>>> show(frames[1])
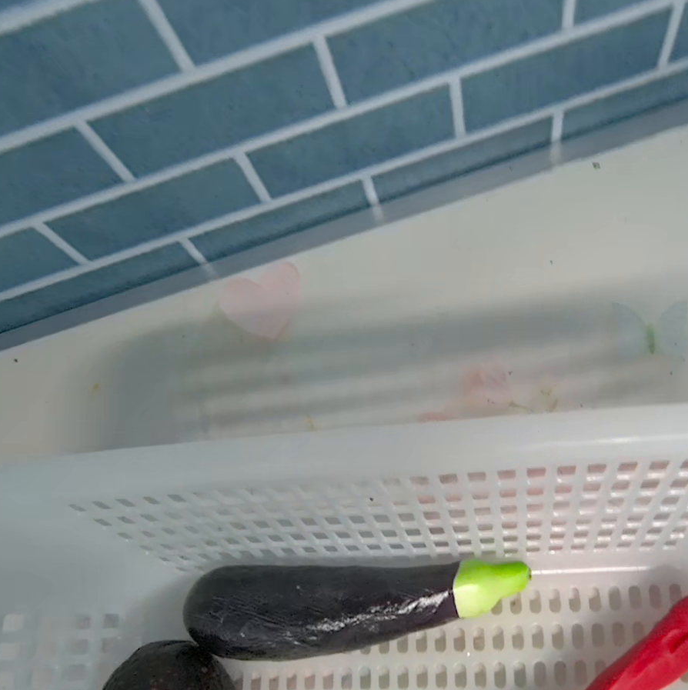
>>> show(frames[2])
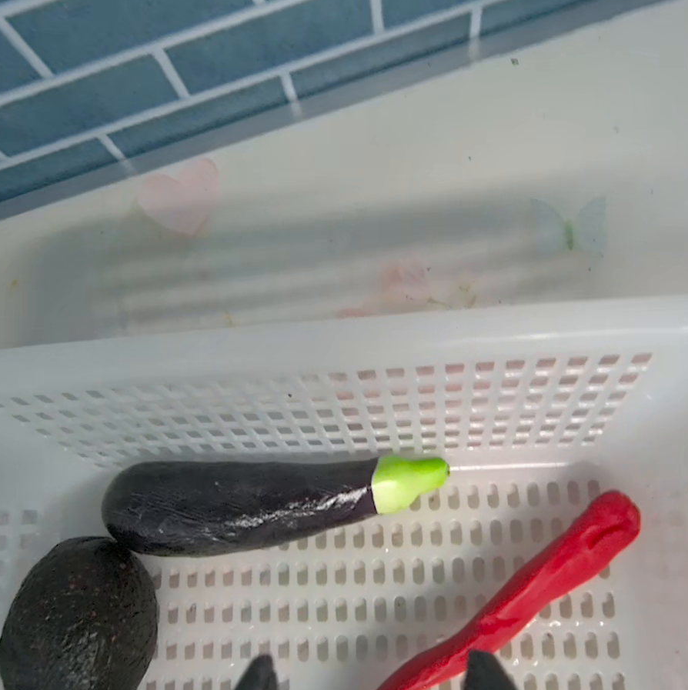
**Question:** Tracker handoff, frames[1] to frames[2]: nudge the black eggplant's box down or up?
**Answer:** up

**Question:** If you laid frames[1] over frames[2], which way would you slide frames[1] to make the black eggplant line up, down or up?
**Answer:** up

